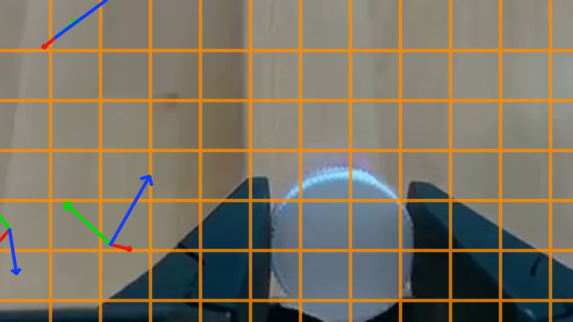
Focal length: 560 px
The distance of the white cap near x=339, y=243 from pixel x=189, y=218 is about 237 mm.
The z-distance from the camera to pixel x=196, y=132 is 341 mm.
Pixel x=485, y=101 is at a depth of 209 mm.
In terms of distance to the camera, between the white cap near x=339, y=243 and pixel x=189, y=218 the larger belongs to pixel x=189, y=218.
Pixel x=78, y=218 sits 322 mm from the camera.
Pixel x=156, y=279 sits 68 mm from the camera.
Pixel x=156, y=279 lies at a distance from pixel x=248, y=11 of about 153 mm.
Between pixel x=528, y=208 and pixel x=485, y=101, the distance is 42 mm.
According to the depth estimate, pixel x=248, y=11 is 205 mm from the camera.
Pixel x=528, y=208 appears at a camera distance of 202 mm.
